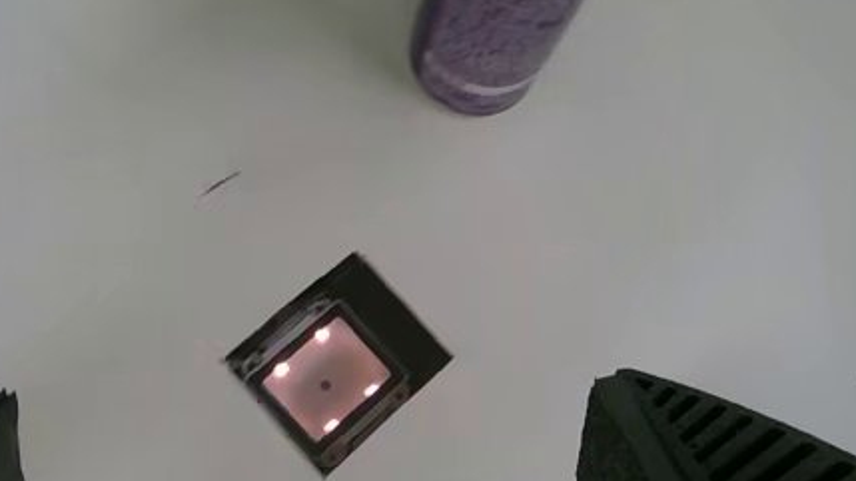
Do you know how wide the small dark-framed square is, in cm? Digits only.
=> 6.9
